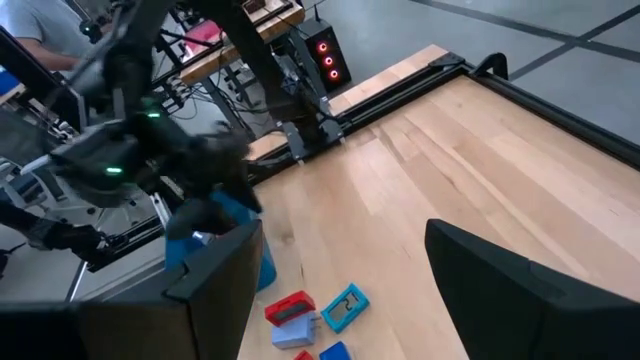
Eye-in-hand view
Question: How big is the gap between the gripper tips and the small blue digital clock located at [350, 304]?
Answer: 0.384 m

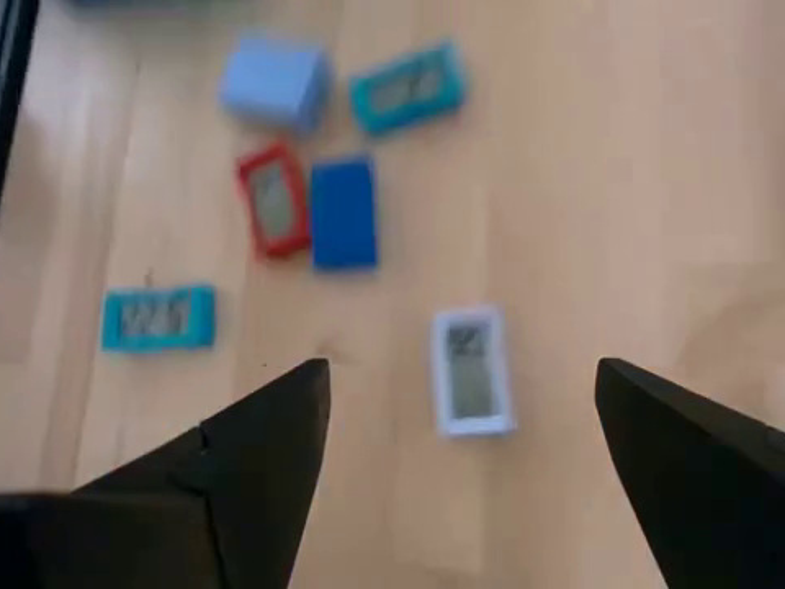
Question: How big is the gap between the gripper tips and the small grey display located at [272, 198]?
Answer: 0.231 m

